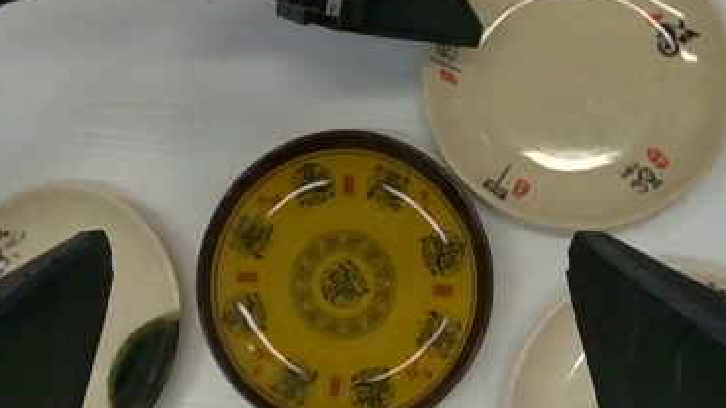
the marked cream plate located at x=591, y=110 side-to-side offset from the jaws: 13 cm right
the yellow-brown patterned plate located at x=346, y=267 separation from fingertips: 25 cm
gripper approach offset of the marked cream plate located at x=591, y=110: 19 cm
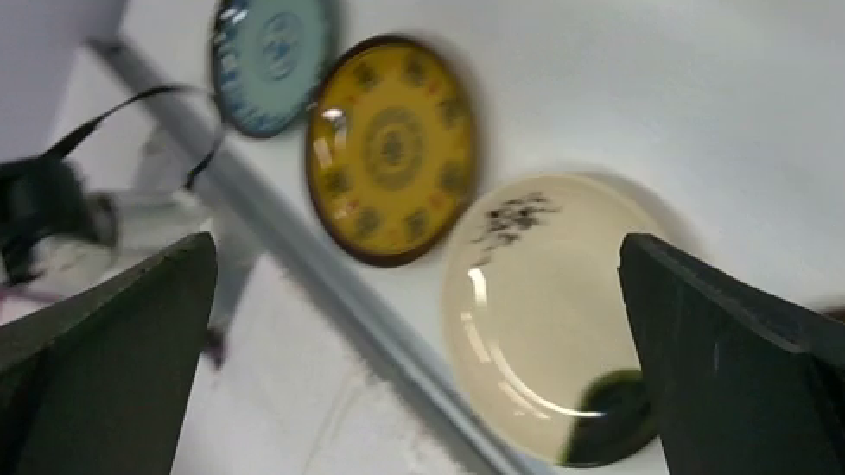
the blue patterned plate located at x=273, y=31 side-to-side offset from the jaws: 11 cm left
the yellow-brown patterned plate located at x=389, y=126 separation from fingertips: 30 cm
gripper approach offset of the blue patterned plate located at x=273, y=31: 34 cm
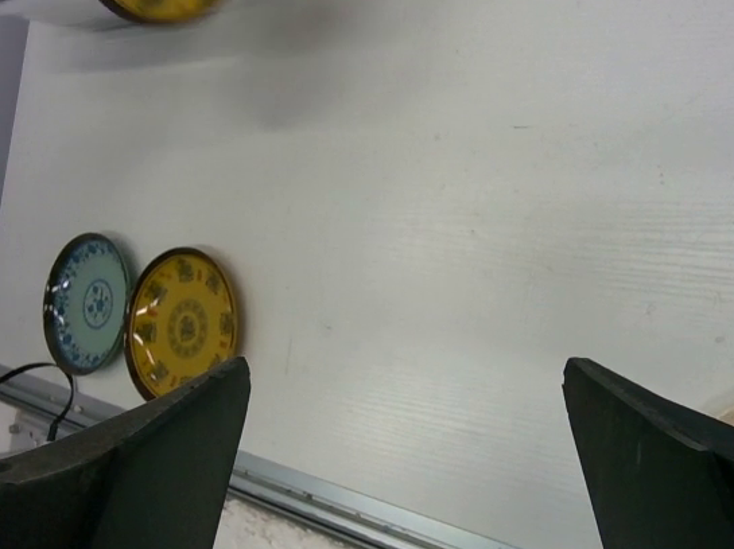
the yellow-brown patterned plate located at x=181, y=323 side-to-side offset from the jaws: 21 cm left
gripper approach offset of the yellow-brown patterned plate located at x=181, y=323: 22 cm
